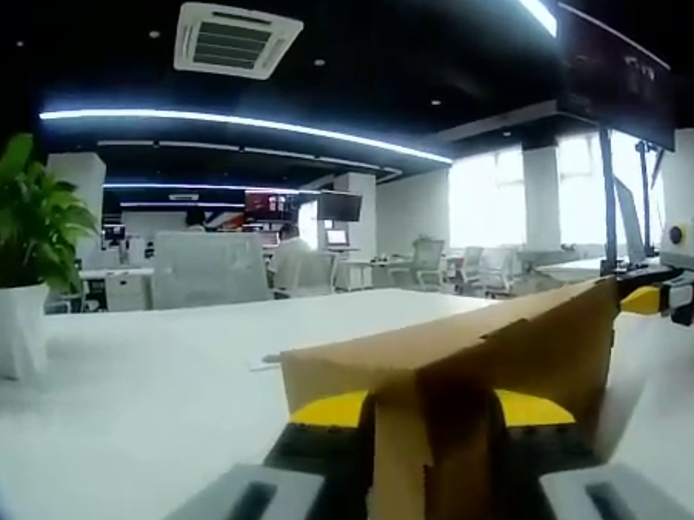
Input: How far back from the lens is the spot at pixel (x=274, y=119)?
Output: It's roughly 3.86 m from the lens.
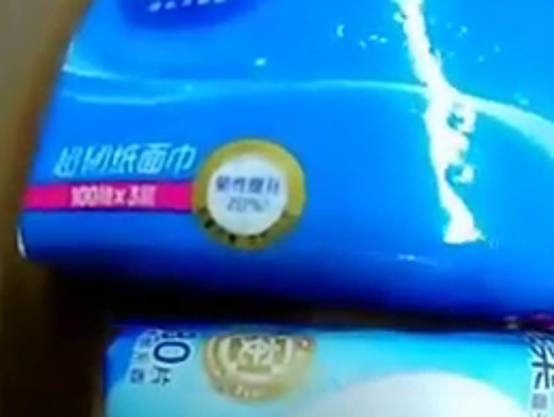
Input: How far back from the lens is the spot at pixel (x=101, y=131)?
Output: It's roughly 0.08 m from the lens.
